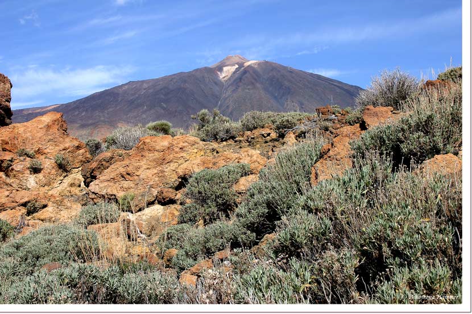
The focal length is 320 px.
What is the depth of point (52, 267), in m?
3.436
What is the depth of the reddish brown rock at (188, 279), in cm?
299.4
